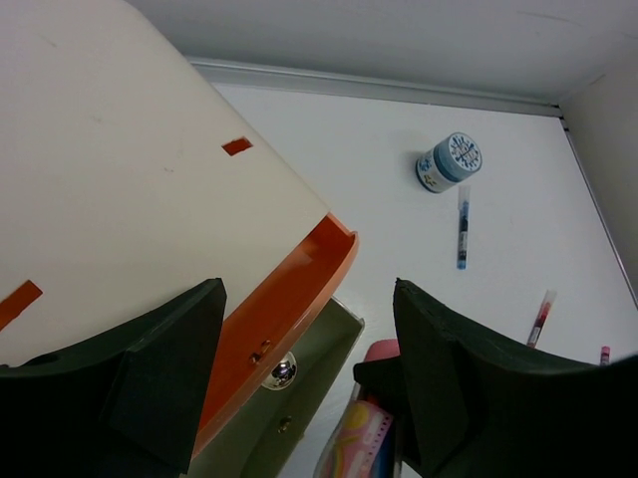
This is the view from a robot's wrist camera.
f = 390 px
Query: The spot at pixel 141,412: more than 4 cm from the lens or not? Write 1 for yes and 0 for no.
Result: 1
Query: Report the depth value at the spot at pixel 119,117. Roughly is fine.
Result: approximately 17 cm
Query: Quick one: depth of the spot at pixel 342,28? Roughly is fine.
Result: approximately 53 cm
Query: The spot at pixel 519,211 is less than 50 cm from camera, true? Write 1 for yes and 0 for no.
Result: 0
Query: Of the spot at pixel 110,45 and the spot at pixel 406,157, which has the smaller depth?
Result: the spot at pixel 110,45
Query: Distance of the spot at pixel 254,402 from the lens? Roughly is fine.
Result: approximately 38 cm
Query: Estimate the distance that separates the spot at pixel 110,45 and the spot at pixel 141,412. Roughly is fine.
Result: approximately 17 cm
